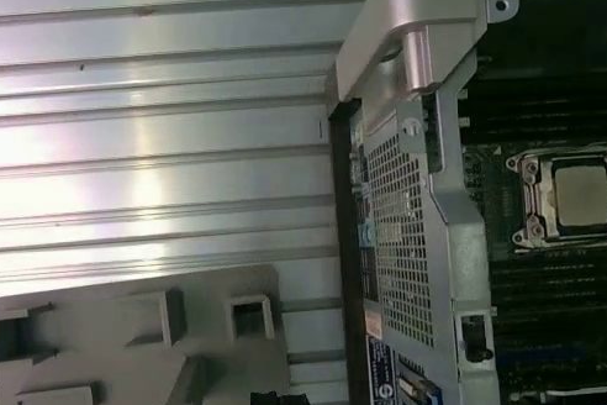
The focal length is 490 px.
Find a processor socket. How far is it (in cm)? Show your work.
Location: (578, 190)
Edge pixels: (571, 149), (579, 245)
Size in pixels = √((579 − 571)² + (245 − 149)²) = 96 px
True size ≈ 7.1 cm
Distance = focal length × true size / size in pixels = 490 × 7.1 / 96 = 36.2 cm
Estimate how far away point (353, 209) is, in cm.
35.7
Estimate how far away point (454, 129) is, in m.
0.225
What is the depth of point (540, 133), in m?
0.362
